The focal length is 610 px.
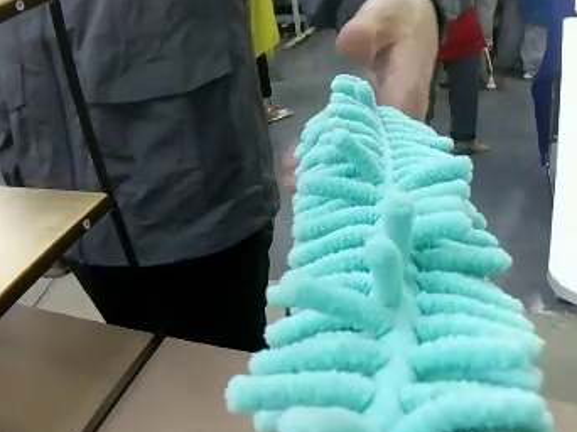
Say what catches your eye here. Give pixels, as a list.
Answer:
- duster (388, 392)

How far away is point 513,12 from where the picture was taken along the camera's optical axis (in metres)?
2.929

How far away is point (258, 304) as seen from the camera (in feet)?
2.834

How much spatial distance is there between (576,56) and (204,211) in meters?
0.855

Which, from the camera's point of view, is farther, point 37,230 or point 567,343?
point 567,343

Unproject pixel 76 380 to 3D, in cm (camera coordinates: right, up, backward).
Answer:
(-20.7, -15.3, -54.6)

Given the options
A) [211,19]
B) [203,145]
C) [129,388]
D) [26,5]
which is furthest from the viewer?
[203,145]

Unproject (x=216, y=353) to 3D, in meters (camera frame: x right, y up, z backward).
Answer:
(-0.068, -0.125, -0.548)

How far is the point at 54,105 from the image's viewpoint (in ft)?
2.283

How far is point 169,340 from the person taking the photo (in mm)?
575

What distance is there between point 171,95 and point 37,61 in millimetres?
187

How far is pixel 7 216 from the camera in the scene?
49.5cm

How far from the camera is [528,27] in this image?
2966 millimetres

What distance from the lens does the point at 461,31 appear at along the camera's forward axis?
2.147 meters

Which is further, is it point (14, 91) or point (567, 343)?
point (567, 343)

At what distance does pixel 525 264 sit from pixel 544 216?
0.294m

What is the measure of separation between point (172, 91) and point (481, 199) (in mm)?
1736

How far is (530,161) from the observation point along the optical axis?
235.8cm
